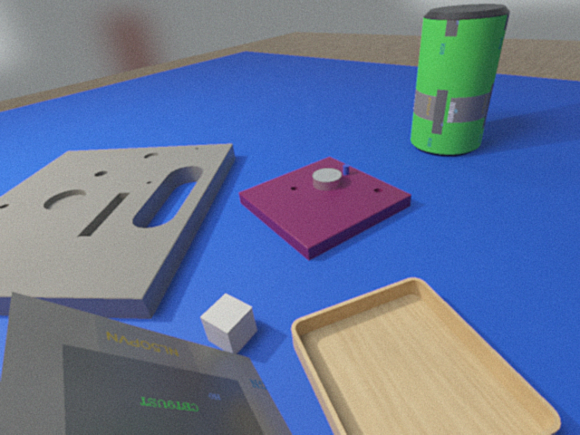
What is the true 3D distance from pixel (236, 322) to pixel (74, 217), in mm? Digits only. 182
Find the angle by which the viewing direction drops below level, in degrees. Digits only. 34
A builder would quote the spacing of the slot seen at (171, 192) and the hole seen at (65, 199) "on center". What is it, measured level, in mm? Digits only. 94
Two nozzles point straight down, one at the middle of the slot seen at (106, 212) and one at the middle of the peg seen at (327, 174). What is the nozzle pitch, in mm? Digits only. 178
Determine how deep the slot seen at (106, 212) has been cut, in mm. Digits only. 7
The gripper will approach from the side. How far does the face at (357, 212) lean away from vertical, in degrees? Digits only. 90
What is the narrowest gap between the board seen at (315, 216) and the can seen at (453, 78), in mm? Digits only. 81
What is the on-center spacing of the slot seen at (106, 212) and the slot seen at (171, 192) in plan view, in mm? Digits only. 51
